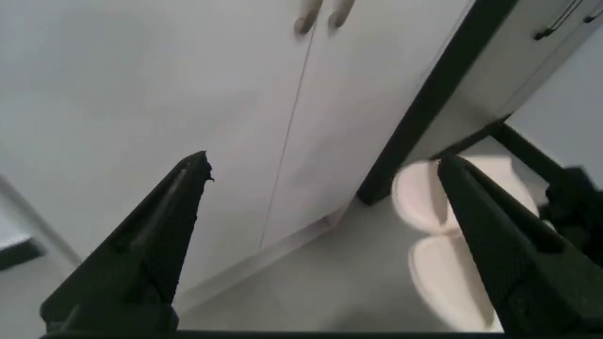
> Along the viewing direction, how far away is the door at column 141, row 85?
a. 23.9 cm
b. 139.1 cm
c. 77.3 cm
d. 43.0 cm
a
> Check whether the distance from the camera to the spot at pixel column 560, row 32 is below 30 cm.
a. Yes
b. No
b
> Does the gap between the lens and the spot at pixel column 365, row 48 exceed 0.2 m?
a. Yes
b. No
a
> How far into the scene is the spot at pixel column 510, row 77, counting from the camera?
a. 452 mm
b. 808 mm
b
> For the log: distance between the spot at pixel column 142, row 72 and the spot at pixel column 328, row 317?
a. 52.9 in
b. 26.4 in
b
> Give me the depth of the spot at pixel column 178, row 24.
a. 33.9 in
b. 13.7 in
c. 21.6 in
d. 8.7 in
d
